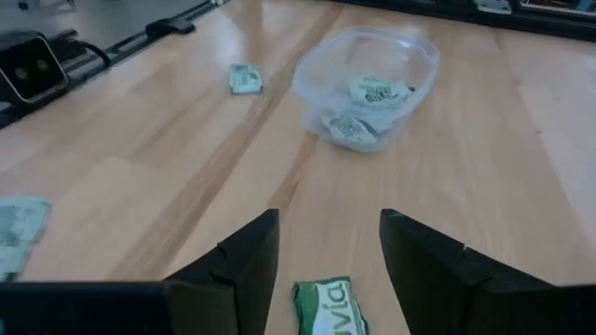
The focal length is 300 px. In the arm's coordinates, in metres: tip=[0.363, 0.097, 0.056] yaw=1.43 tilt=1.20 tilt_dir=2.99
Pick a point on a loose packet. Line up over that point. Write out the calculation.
Loose packet: pixel (325, 307)
Going straight down, the gripper lands at: (315, 291)
Error right in the image ≈ 0.005 m
Error up in the image ≈ -0.008 m
Image right, in the arm's axes = (cos(yaw), sin(yaw)) = (cos(1.43), sin(1.43)) = (0.140, 0.990)
Image up, in the arm's axes = (-sin(yaw), cos(yaw)) = (-0.990, 0.140)
Move = error right · image right + error up · image up = 0.005 · (0.140, 0.990) + (-0.008) · (-0.990, 0.140) = (0.009, 0.004) m
Target = tip + move = (0.363, 0.097) + (0.009, 0.004) = (0.372, 0.101) m
Distance to move = √(0.009² + 0.004²) = 0.010 m
Lined up before moving (within 0.02 m)? 0.010 < 0.02, so yes
